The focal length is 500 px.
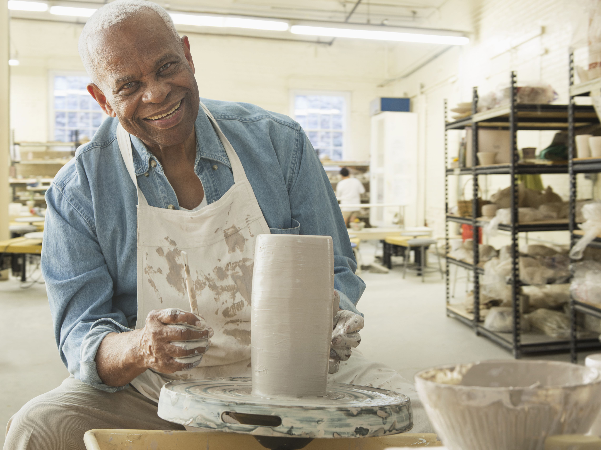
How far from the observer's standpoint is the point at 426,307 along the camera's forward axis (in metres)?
4.91

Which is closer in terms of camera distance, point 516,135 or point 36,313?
point 516,135

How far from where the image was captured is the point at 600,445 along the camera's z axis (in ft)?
1.45

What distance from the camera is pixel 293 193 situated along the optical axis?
1.42 meters

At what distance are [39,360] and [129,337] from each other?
2.90m

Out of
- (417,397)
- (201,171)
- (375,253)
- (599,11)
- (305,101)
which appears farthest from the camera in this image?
(305,101)

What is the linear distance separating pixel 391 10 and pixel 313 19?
4.52 feet

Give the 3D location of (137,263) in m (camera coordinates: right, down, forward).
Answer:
(-0.41, 0.10, 1.26)

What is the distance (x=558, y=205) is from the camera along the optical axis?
3659 millimetres

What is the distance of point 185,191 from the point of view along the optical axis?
1.36 metres

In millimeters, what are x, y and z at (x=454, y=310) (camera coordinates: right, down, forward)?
(1360, 754, 4442)

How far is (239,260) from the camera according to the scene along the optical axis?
1274 mm

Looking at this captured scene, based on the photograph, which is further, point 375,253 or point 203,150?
point 375,253

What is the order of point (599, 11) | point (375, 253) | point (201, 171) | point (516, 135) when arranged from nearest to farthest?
point (201, 171) → point (599, 11) → point (516, 135) → point (375, 253)

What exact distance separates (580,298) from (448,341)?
118 centimetres

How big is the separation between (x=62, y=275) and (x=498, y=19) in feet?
23.6

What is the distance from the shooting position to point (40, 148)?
962 cm

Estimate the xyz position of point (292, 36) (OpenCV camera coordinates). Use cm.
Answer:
(-17, -392, 1048)

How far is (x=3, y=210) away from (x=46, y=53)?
5.05 metres

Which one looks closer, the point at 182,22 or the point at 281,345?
the point at 281,345

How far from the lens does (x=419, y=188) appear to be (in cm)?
964

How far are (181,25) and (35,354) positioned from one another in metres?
7.34

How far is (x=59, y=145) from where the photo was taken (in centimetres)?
945
